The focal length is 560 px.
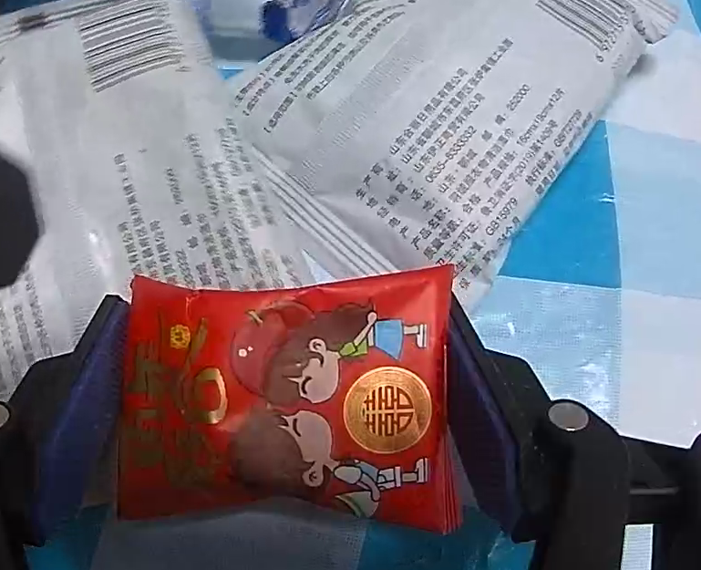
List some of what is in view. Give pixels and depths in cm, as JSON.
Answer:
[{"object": "small red candy packet", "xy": [288, 400], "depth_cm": 9.9}]

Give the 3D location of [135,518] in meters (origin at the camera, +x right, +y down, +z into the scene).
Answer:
(-0.042, 0.051, 0.104)

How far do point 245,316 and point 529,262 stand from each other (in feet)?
0.252

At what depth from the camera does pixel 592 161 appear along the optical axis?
0.153m

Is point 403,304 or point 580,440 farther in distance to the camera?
point 403,304

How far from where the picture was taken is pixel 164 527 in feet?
0.369

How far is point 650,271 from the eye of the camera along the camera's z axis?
13.9 cm

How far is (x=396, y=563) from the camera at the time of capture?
0.112 metres

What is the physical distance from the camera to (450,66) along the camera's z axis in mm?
137

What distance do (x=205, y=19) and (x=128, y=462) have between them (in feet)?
0.425

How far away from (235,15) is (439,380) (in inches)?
4.77

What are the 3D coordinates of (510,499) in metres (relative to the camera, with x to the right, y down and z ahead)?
(0.024, 0.032, 0.075)

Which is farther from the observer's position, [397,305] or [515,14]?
[515,14]

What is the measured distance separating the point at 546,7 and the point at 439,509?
0.463ft

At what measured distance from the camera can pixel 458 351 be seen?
0.330 feet

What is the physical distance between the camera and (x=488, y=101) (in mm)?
135

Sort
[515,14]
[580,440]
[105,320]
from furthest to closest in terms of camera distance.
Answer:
[515,14], [105,320], [580,440]

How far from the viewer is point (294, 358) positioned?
100mm
